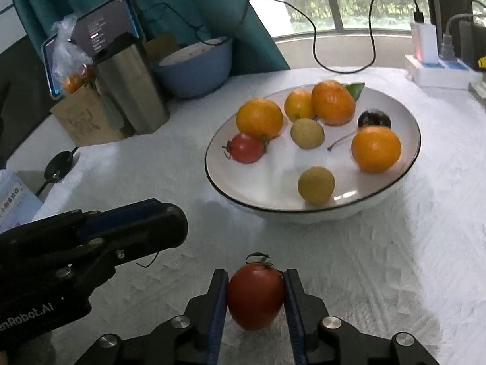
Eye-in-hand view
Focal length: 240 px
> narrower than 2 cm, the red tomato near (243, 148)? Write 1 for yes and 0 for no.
0
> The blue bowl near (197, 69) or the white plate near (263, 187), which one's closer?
Looks like the white plate.
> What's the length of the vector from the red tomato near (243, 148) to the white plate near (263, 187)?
Close to 4 cm.
